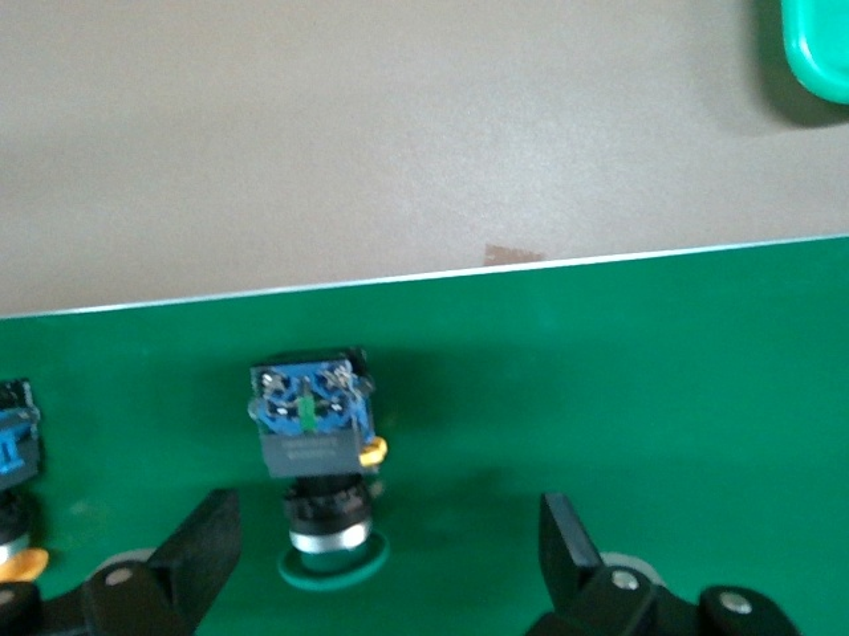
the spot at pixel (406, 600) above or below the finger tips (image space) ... below
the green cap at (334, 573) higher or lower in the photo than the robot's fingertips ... lower
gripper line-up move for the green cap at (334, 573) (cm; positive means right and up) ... -2, -4
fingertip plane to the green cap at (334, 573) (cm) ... 3
